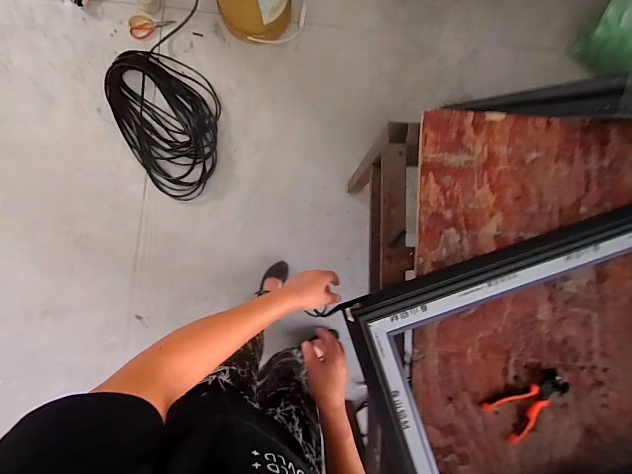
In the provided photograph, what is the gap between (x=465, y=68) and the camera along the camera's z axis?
1.410 m

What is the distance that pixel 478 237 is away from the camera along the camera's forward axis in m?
0.650

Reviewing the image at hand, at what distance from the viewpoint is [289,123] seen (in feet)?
4.487

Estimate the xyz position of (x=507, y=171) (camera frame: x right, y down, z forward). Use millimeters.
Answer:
(402, -138, 653)

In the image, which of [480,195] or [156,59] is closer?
[480,195]

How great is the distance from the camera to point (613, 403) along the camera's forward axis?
650 mm

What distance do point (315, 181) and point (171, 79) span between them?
0.744 meters

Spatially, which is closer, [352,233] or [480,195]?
[480,195]

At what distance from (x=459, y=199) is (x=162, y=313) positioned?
122.7 cm

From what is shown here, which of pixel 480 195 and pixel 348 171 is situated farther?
pixel 348 171

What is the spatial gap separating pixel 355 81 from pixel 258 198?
66.2 centimetres

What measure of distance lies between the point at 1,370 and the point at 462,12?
8.343 ft

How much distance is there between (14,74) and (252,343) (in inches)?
62.41

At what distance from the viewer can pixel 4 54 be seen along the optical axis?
1.349 metres

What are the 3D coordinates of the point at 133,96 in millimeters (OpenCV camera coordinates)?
(-772, -594, 1339)

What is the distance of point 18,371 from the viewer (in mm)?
1356

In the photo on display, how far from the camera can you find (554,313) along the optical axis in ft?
2.156

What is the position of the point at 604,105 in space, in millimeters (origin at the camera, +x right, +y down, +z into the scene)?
(554, -252, 591)

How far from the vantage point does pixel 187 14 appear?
1.364m

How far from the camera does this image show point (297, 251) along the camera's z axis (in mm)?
1332

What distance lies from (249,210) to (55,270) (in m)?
0.844
